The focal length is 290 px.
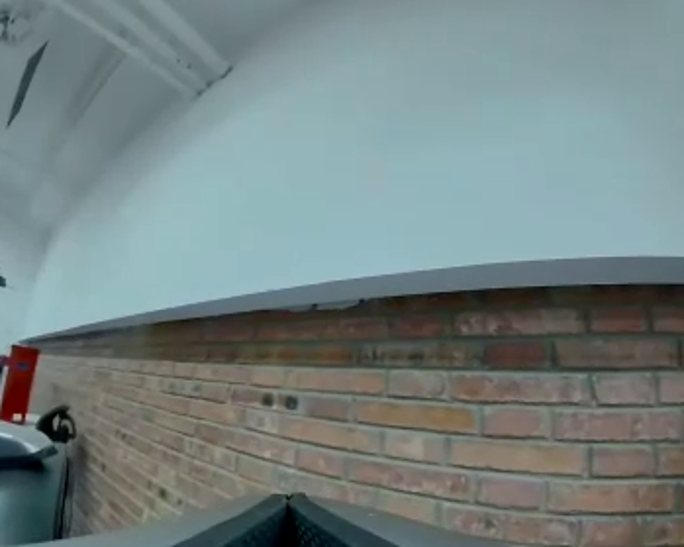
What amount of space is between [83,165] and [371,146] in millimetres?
2717

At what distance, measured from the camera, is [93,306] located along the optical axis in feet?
3.449

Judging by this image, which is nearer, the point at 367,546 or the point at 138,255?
the point at 367,546

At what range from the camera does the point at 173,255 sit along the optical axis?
81.4 centimetres

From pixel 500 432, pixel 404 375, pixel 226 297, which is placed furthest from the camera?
pixel 226 297

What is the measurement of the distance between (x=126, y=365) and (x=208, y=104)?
1.193 meters

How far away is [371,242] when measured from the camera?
0.519m

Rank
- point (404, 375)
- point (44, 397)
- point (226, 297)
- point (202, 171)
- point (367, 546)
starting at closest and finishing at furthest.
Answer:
point (367, 546) → point (404, 375) → point (226, 297) → point (202, 171) → point (44, 397)

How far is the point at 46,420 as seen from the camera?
0.759m

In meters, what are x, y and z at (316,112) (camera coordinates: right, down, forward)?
(-0.054, -0.414, 0.747)

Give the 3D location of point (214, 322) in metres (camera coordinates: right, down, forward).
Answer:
(-0.381, 0.138, 0.825)

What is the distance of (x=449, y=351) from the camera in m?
0.520

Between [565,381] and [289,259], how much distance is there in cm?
53.7

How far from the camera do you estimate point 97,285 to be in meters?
1.094

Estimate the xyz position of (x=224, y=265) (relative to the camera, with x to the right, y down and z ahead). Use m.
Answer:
(-0.277, -0.026, 0.677)

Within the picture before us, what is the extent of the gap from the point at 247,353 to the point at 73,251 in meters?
1.825

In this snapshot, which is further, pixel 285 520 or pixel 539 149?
pixel 539 149

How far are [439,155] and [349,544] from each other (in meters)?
0.567

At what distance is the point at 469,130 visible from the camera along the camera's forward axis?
518 mm

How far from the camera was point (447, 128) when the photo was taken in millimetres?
541

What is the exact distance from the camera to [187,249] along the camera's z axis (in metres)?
0.787

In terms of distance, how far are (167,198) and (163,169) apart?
252mm

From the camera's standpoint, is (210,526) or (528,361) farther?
(528,361)
